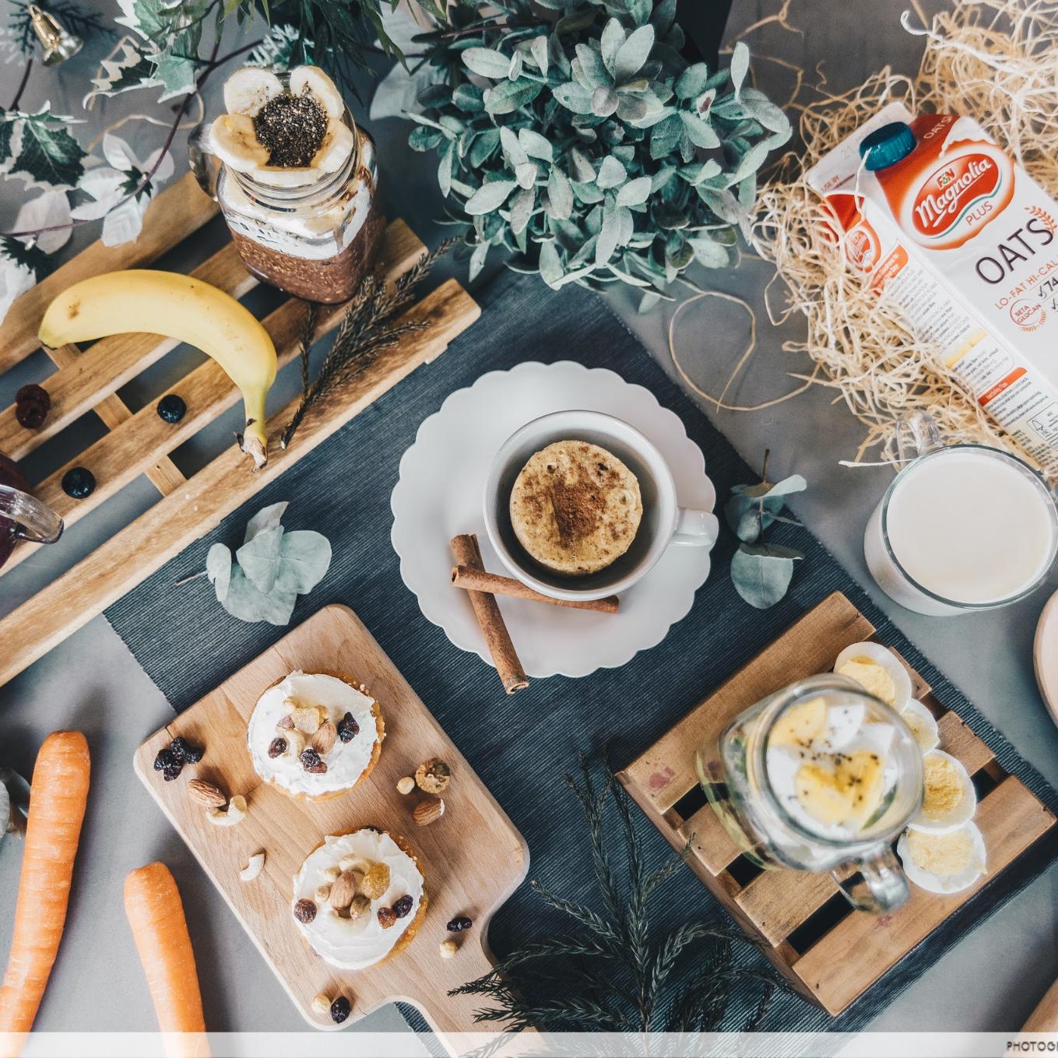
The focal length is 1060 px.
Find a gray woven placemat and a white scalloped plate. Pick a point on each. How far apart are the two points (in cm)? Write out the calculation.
Gray woven placemat: at (542, 708), depth ~ 60.1 cm
White scalloped plate: at (458, 511), depth ~ 57.5 cm
Difference in the image plane ~ 12.1 cm
Depth difference = 60.1 - 57.5 = 2.6 cm
Distance = sqrt(difference in the image plane**2 + depth difference**2) = sqrt(12.1**2 + 2.6**2) = 12.4 cm
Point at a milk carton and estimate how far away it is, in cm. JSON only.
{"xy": [1017, 296], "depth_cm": 53.1}
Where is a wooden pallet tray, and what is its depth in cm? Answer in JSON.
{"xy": [106, 461], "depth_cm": 58.4}
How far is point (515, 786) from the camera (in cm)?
59.9
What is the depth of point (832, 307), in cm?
59.5
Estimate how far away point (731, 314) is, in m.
0.63
